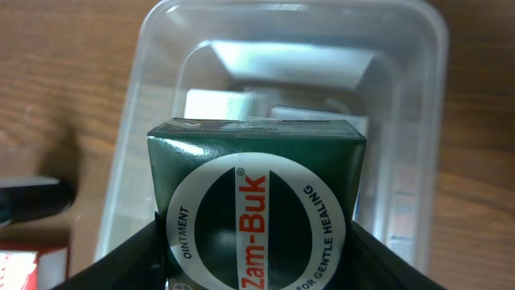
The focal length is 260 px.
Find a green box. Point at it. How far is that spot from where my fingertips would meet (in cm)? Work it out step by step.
Where the fingertips would meet: at (254, 239), depth ≈ 9.5 cm
Green box: at (256, 178), depth ≈ 7.4 cm
Forward = object depth − fingertip depth = 7.4 − 9.5 = -2.1 cm
Right of the fingertips ≈ 0.1 cm
Down from the fingertips ≈ -2.5 cm
Straight-line distance = √(forward² + right² + down²) = √((-2.1)² + 0.1² + (-2.5)²) = 3.3 cm
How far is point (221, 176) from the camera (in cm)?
7.5
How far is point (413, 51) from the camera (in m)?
0.194
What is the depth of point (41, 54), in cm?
26.7
